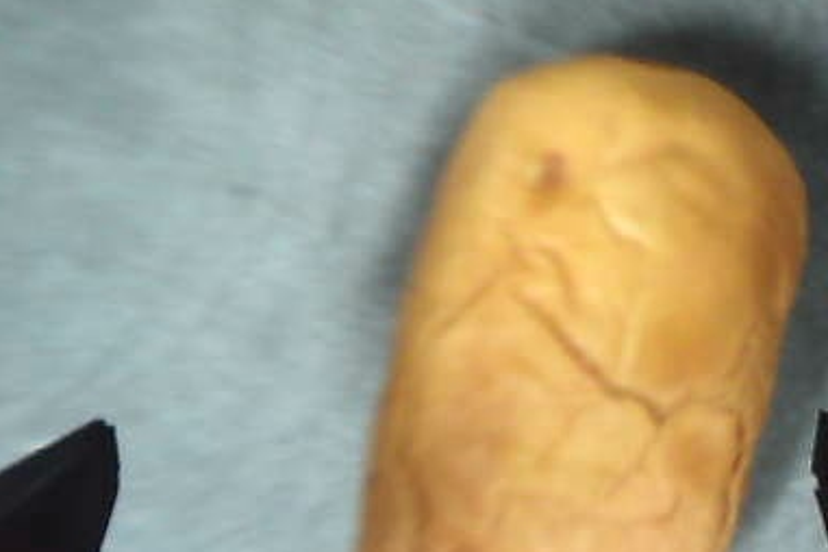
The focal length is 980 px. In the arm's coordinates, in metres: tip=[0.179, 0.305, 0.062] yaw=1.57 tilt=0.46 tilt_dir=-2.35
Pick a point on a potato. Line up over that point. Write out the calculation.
Potato: pixel (600, 298)
Going straight down, the gripper lands at: (472, 449)
Gap right in the image ≈ 0.018 m
Gap up in the image ≈ 0.021 m
Image right, in the arm's axes = (cos(yaw), sin(yaw)) = (cos(1.57), sin(1.57)) = (0.001, 1.000)
Image up, in the arm's axes = (-sin(yaw), cos(yaw)) = (-1.000, 0.001)
Move = gap right * image right + gap up * image up = 0.018 * (0.001, 1.000) + 0.021 * (-1.000, 0.001) = (-0.021, 0.018) m
Target = tip + move = (0.179, 0.305) + (-0.021, 0.018) = (0.158, 0.323) m
Length of the move = sqrt((-0.021)^2 + 0.018^2) = 0.028 m
Already lined up (within 0.02 m)? 0.028 >= 0.02, so no
